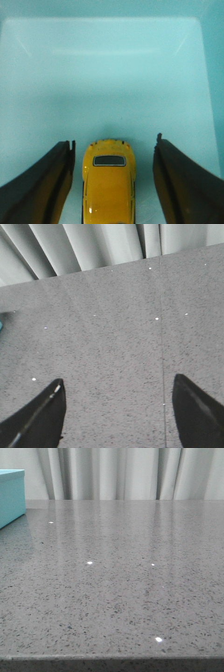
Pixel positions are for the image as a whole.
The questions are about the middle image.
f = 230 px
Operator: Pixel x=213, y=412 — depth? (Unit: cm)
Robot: 7.8 cm.
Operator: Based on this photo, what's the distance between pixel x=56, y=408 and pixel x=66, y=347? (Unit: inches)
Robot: 16.1 in.
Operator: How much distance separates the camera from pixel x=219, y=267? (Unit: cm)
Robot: 52.1 cm.
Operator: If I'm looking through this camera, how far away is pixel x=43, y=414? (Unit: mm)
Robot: 84 mm.
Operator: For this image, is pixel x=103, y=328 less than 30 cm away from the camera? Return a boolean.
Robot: False
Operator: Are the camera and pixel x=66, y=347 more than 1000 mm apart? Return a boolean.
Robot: False
